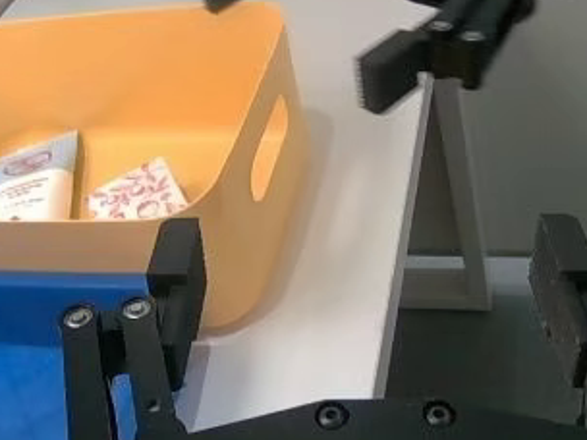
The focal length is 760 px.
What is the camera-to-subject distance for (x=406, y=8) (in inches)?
26.77

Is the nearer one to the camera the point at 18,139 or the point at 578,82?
the point at 18,139

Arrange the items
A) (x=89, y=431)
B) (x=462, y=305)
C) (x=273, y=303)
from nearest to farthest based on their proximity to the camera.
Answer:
(x=89, y=431) < (x=273, y=303) < (x=462, y=305)

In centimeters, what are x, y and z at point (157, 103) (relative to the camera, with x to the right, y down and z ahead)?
(-10.4, -9.0, 58.5)

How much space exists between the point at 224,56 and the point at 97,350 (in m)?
0.409

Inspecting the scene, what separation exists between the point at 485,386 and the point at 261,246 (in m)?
0.740

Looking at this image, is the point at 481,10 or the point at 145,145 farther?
the point at 145,145

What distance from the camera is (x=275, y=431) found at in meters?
0.125

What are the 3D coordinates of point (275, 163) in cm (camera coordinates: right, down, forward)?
(-1.2, -3.8, 50.2)

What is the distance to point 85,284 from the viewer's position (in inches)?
18.29

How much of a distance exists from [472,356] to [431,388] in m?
0.083

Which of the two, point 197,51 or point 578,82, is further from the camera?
point 578,82

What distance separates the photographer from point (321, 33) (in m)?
0.687

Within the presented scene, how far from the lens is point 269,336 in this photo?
0.478 metres

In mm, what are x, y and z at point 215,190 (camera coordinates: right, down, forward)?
(-42, -17, 418)

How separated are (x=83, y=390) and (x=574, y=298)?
0.101m

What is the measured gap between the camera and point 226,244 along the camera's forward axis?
17.47 inches

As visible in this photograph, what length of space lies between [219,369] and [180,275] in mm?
313

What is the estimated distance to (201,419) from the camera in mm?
448

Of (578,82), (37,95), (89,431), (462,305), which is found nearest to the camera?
(89,431)

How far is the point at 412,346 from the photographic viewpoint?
3.914ft

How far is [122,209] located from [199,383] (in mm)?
141

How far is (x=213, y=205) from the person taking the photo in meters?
0.421
